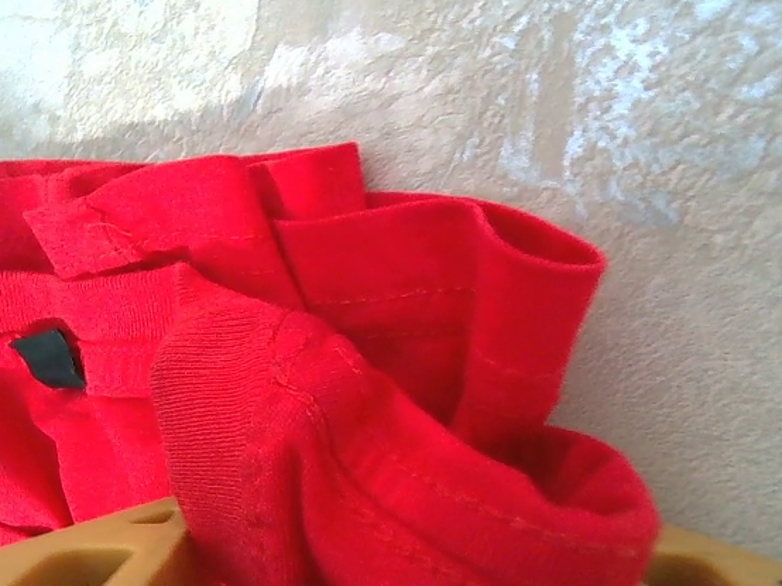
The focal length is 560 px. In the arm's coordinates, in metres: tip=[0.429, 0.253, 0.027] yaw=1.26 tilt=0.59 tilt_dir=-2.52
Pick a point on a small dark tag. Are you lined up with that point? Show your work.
Small dark tag: pixel (51, 357)
Going straight down, the gripper lands at: (374, 514)
Error right in the picture ≈ -0.081 m
Error up in the picture ≈ 0.019 m
Picture right, in the arm's axes = (cos(yaw), sin(yaw)) = (cos(1.26), sin(1.26)) = (0.306, 0.952)
Picture up, in the arm's axes = (-sin(yaw), cos(yaw)) = (-0.952, 0.306)
Move = error right * picture right + error up * picture up = -0.081 * (0.306, 0.952) + 0.019 * (-0.952, 0.306) = (-0.043, -0.071) m
Target = tip + move = (0.429, 0.253) + (-0.043, -0.071) = (0.386, 0.182) m
Length of the move = sqrt((-0.043)^2 + (-0.071)^2) = 0.083 m
Lined up (within 0.02 m)? 0.083 >= 0.02, so no
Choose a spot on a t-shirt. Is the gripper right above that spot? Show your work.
T-shirt: pixel (388, 304)
Going straight down, the gripper lands at: (374, 514)
Error right in the picture ≈ 0.001 m
Error up in the picture ≈ 0.035 m
Picture right, in the arm's axes = (cos(yaw), sin(yaw)) = (cos(1.26), sin(1.26)) = (0.306, 0.952)
Picture up, in the arm's axes = (-sin(yaw), cos(yaw)) = (-0.952, 0.306)
Move = error right * picture right + error up * picture up = 0.001 * (0.306, 0.952) + 0.035 * (-0.952, 0.306) = (-0.033, 0.012) m
Target = tip + move = (0.429, 0.253) + (-0.033, 0.012) = (0.396, 0.265) m
Length of the move = sqrt((-0.033)^2 + 0.012^2) = 0.035 m
Lined up (within 0.02 m)? 0.035 >= 0.02, so no
